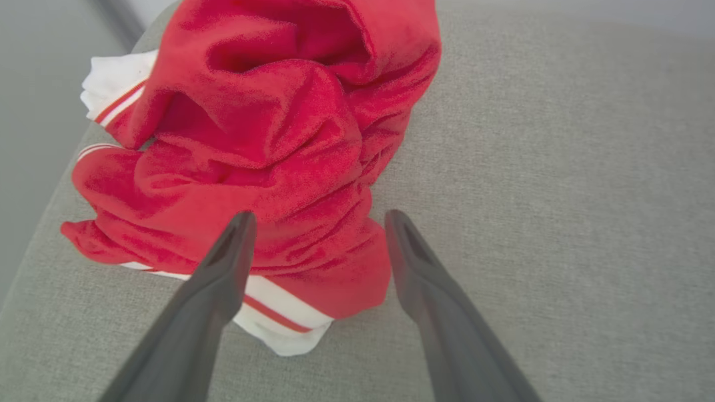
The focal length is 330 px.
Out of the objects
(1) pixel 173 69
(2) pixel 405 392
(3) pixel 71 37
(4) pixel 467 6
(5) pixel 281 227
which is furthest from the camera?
(3) pixel 71 37

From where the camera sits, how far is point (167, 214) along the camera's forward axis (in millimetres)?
127

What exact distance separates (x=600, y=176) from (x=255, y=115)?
21.2 cm

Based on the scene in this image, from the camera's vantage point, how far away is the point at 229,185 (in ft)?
0.426

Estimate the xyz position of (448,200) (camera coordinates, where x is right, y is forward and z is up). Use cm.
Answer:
(5.4, 19.9, 0.0)

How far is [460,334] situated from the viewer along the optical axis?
0.065 metres

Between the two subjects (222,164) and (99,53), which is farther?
(99,53)

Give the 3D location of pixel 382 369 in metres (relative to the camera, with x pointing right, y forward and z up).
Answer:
(0.012, 0.163, -0.084)

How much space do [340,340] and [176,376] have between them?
0.118m

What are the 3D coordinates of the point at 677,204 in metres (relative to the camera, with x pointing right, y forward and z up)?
(0.197, 0.206, -0.002)

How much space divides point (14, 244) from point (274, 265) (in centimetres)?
50.5

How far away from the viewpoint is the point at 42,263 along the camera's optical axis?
18.6 centimetres

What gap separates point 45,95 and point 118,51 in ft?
0.553

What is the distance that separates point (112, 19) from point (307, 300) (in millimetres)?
642

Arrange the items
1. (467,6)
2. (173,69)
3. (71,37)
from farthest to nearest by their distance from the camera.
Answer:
(71,37) > (467,6) > (173,69)

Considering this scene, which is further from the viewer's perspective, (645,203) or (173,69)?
(645,203)

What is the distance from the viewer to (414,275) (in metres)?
0.078

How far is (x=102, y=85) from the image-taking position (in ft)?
0.620

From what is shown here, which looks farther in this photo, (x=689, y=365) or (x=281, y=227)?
(x=689, y=365)

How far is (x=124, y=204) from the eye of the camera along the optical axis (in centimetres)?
13.9

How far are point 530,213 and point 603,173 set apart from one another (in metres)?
0.060

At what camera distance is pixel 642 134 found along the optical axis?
227 millimetres

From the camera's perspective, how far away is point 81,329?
169 mm
